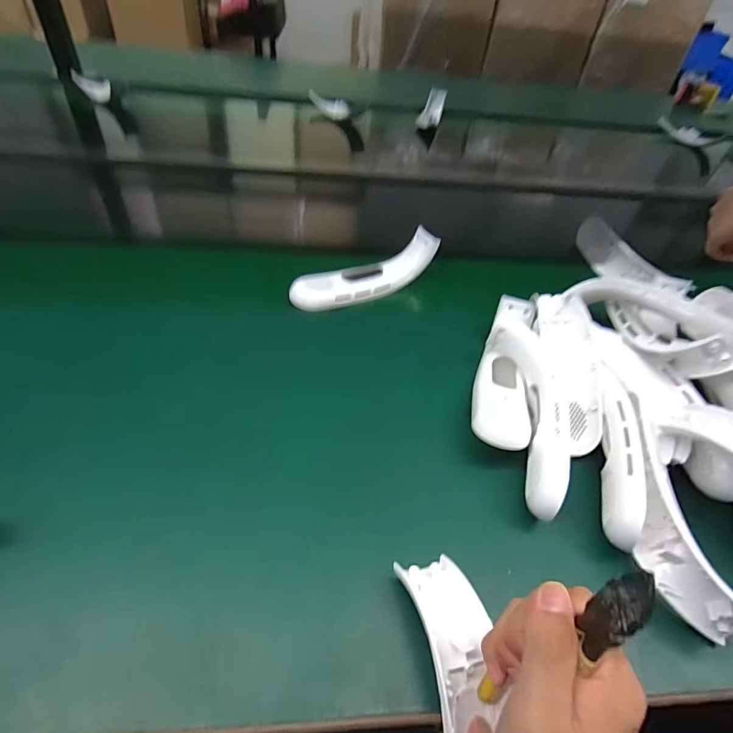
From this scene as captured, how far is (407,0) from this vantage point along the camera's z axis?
142.1 centimetres

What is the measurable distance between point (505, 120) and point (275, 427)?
5.849 ft

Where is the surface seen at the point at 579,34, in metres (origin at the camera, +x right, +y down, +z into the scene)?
(0.749, -1.166, 1.541)

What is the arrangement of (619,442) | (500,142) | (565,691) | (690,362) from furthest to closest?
(500,142) → (690,362) → (619,442) → (565,691)

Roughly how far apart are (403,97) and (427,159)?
33.2 cm

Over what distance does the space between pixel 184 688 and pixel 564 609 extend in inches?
8.89

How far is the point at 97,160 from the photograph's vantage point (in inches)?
50.21

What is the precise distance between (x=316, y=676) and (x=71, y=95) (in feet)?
4.306

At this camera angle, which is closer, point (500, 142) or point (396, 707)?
point (396, 707)

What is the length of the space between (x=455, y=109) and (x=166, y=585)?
187.3cm

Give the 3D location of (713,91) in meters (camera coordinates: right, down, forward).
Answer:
(1.132, -0.898, 1.434)

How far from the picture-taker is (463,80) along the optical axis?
64.35 inches

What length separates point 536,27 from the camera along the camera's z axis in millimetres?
1521

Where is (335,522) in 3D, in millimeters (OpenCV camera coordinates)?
(-26, 130, 367)

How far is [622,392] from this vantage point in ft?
1.330

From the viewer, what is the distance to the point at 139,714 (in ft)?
0.836

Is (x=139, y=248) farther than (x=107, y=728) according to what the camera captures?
Yes

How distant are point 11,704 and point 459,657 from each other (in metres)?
0.264

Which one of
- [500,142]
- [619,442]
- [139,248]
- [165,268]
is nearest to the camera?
[619,442]

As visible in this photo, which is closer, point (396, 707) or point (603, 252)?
point (396, 707)

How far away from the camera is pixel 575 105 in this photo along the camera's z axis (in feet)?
5.632

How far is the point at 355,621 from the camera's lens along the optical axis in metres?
0.309

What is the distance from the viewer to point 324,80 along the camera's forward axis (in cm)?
152.6
